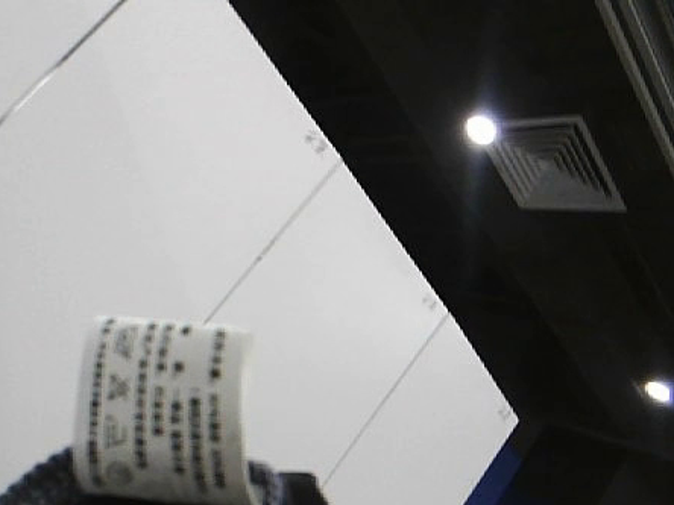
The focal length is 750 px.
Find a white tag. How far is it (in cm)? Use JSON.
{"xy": [160, 405], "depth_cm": 10.1}
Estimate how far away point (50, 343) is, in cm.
95.4
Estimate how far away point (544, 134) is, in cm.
312.7
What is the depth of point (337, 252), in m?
1.21
